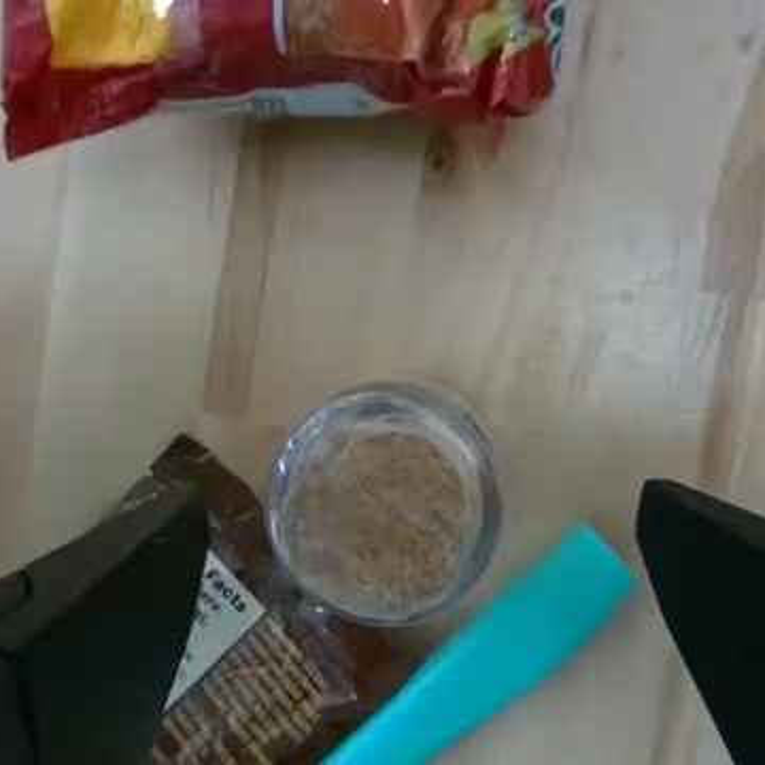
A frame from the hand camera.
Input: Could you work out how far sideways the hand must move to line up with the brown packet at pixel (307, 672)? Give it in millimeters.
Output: Left by 23 millimeters
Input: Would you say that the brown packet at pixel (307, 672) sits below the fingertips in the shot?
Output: Yes
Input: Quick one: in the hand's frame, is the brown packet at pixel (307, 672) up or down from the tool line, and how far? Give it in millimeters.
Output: Down by 60 millimeters
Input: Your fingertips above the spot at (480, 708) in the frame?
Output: Yes
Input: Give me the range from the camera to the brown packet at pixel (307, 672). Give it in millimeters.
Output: Approximately 158 millimeters
